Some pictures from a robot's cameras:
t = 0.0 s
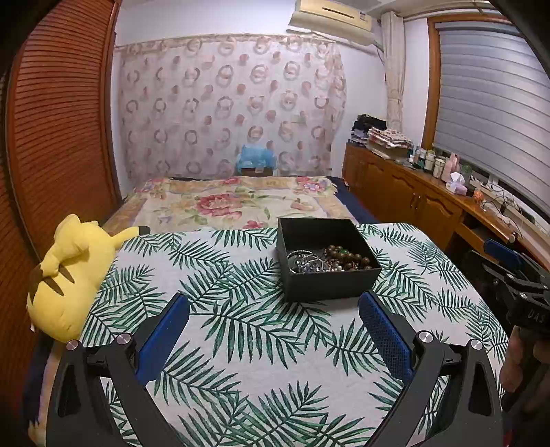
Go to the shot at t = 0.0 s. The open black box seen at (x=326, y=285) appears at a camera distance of two hundred fifty-nine millimetres.
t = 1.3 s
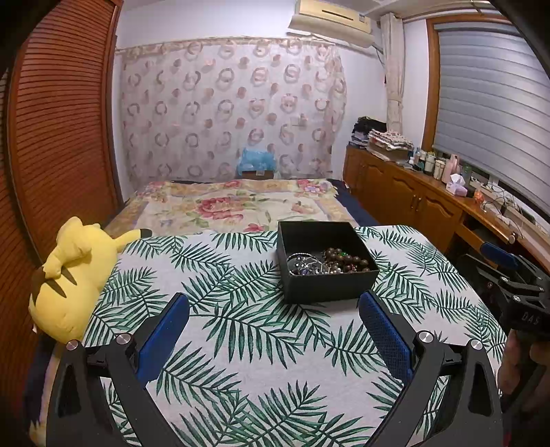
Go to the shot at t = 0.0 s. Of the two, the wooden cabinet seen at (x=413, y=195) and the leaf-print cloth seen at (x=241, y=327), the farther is the wooden cabinet.
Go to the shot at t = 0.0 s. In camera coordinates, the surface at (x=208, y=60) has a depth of one thousand four hundred six millimetres.
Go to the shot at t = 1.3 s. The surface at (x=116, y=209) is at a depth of one thousand forty-nine millimetres.
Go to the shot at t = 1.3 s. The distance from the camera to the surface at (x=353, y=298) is two hundred eighty-nine millimetres.
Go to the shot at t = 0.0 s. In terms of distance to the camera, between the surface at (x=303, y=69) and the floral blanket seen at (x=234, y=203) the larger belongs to the surface at (x=303, y=69).
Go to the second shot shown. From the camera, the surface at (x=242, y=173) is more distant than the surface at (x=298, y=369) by one thousand seven hundred sixty-three millimetres.
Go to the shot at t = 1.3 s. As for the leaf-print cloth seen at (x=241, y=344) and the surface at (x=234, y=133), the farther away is the surface at (x=234, y=133).
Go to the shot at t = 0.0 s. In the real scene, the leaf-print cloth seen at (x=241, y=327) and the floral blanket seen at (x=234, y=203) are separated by nine hundred eighty-four millimetres, point to point.
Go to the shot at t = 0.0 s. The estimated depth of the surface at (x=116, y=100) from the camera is one thousand three hundred fifty-one millimetres.
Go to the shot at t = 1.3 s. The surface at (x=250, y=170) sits one thousand nine hundred seventy-nine millimetres from the camera.
